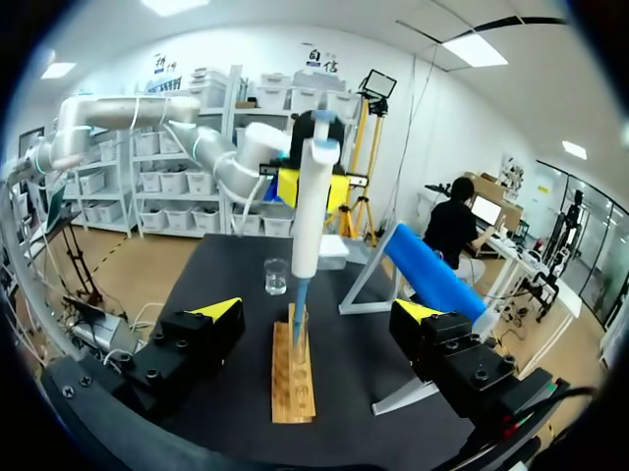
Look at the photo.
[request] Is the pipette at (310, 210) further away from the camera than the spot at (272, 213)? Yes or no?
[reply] no
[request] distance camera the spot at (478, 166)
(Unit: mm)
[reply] Somewhere near 2626 millimeters.
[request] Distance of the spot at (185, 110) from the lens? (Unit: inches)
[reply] It's roughly 18.0 inches from the lens.
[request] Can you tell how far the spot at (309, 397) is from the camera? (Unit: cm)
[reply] Roughly 23.2 centimeters from the viewpoint.
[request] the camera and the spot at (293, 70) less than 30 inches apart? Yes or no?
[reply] no
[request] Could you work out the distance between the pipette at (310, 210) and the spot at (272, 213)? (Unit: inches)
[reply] They're about 82.5 inches apart.
